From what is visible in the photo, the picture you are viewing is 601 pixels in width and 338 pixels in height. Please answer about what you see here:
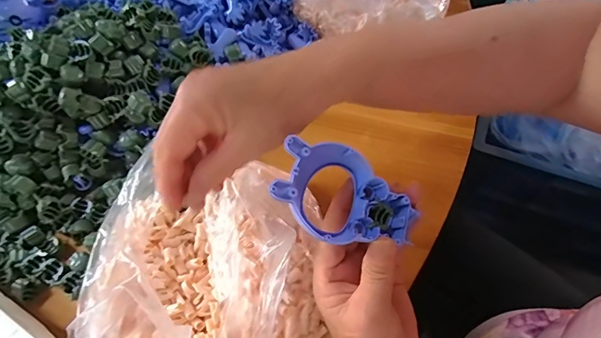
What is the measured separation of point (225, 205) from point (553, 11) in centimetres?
27.8

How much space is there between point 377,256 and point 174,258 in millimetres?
166

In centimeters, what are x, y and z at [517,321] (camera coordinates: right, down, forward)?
(22.9, 16.1, 37.5)

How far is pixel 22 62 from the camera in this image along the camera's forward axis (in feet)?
1.177

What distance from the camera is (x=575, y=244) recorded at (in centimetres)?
88.8

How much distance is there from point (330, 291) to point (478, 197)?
0.786 m

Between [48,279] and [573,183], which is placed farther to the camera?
[573,183]

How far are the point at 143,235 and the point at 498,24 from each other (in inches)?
12.05

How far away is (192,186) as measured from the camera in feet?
0.823

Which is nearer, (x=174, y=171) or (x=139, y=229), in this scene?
(x=174, y=171)

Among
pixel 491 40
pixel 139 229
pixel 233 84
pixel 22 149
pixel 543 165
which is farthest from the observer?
pixel 543 165

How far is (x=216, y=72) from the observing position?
0.737ft

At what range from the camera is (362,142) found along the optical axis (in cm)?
37.0

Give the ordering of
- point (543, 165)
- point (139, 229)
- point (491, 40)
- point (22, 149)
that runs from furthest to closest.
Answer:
point (543, 165), point (22, 149), point (139, 229), point (491, 40)

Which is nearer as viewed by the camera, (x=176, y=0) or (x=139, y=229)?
(x=139, y=229)

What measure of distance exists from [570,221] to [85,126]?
94.5cm

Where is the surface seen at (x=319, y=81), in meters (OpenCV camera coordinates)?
(0.012, -0.050, 0.227)

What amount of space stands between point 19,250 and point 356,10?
1.267ft

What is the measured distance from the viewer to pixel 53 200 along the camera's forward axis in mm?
348

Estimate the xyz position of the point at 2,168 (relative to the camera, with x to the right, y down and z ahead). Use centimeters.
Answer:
(-24.5, 0.1, 35.3)

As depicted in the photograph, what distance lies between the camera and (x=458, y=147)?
0.359 meters

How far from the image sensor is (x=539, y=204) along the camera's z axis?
0.827m

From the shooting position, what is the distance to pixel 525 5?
0.263 m
